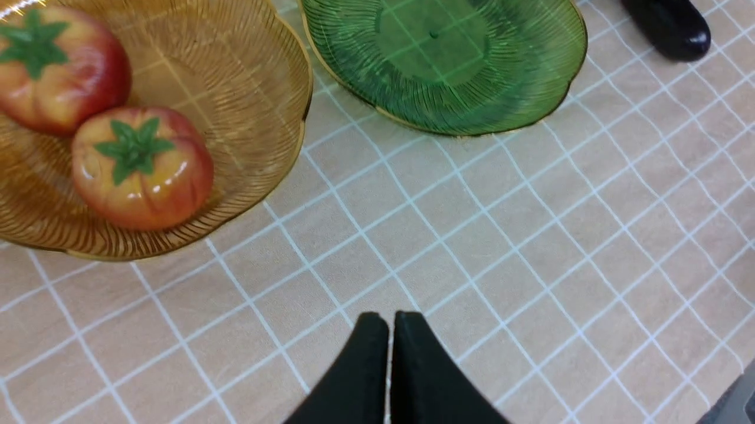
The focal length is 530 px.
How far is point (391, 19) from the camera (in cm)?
46.6
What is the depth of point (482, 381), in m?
0.380
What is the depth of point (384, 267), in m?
0.391
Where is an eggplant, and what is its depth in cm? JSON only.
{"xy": [666, 23], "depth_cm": 49.9}
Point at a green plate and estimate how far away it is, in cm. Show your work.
Pixel: (443, 65)
Edges: (325, 68), (580, 68)
Size in the image = 580 - 325 = 255 px
Real size ≈ 21.2 cm
Distance = focal length * real size / size in the image = 530 * 21.2 / 255 = 44.1 cm
